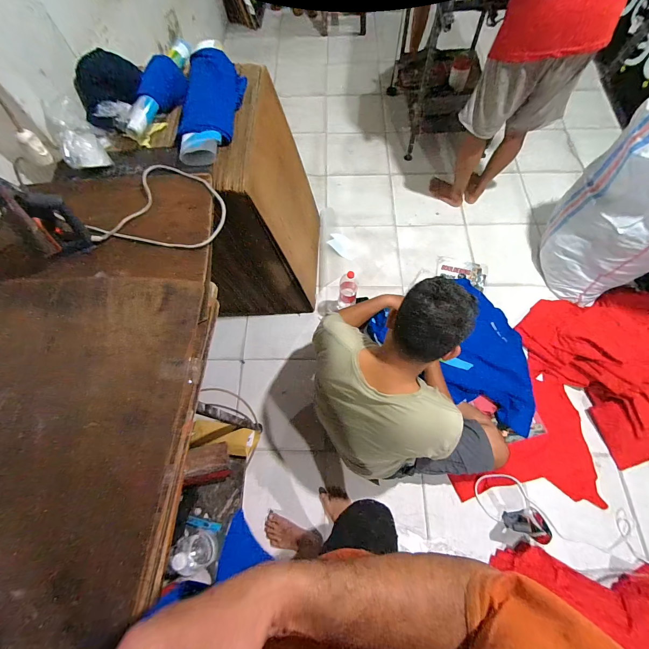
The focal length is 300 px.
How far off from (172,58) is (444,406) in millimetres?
1325

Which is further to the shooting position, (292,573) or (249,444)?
(249,444)

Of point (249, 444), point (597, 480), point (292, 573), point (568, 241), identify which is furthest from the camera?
point (568, 241)

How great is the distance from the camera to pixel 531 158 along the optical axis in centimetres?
191.8

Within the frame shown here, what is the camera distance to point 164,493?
1.782 feet

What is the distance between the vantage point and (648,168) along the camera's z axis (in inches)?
42.01

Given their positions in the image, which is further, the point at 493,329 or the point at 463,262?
the point at 463,262

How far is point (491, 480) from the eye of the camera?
121.9 cm

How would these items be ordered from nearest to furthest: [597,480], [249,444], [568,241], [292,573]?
[292,573], [249,444], [597,480], [568,241]

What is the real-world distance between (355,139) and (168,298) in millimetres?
1922

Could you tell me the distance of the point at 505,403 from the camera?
4.289ft

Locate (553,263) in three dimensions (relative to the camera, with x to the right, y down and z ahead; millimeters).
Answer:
(1138, -304, 1504)

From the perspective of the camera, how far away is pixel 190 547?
100.6 cm

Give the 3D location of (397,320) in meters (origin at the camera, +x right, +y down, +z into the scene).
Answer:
(0.176, -0.010, 0.725)

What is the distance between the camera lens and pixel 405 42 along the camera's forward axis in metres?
2.099

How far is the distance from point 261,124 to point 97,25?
38.01 inches

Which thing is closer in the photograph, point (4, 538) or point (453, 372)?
point (4, 538)

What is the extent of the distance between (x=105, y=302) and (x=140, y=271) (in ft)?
0.338

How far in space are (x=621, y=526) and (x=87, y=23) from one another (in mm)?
2849

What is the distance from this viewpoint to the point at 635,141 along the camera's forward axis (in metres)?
1.104

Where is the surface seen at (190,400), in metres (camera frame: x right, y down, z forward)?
(-0.273, 0.155, 0.615)

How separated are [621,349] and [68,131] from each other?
6.792 feet

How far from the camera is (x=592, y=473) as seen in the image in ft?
4.059
